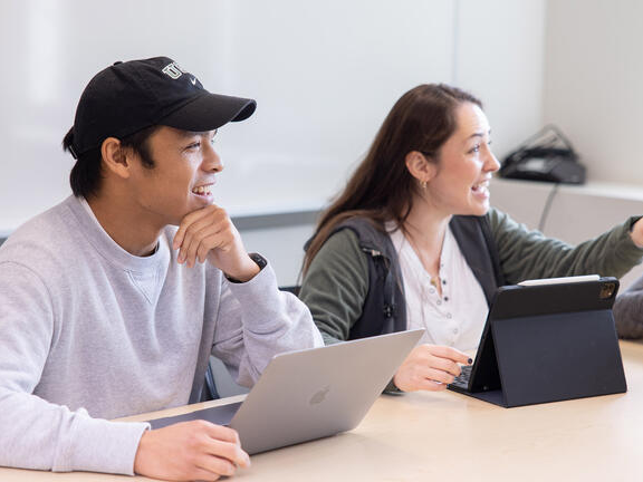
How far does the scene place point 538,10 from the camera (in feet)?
12.5

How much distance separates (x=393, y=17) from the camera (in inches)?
136

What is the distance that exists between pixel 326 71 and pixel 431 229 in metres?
1.22

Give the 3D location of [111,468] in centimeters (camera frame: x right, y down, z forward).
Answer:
(-29, 31, 129)

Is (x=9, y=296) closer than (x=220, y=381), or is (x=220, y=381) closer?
(x=9, y=296)

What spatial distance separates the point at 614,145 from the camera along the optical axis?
3599mm

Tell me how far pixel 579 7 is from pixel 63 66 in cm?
202

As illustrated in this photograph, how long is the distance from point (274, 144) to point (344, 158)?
1.05 ft

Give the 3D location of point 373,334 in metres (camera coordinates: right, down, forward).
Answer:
(0.12, 0.21, 2.12)

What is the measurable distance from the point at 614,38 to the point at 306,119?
122 centimetres

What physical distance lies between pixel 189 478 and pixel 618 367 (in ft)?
2.87

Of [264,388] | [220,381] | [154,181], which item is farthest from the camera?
[220,381]

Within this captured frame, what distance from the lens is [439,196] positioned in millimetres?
2217

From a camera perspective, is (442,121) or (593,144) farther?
(593,144)

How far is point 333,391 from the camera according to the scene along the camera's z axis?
1397 millimetres

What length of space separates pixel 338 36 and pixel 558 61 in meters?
1.01

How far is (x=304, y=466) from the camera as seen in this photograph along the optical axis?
1365 millimetres

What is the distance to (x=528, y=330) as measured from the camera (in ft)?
5.54

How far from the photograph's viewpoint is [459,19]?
363 cm

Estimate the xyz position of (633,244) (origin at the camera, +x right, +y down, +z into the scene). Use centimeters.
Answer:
(70, 1, 211)

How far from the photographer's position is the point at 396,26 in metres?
3.47

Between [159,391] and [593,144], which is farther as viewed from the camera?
[593,144]

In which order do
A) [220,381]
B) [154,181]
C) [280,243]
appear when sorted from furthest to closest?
[280,243], [220,381], [154,181]
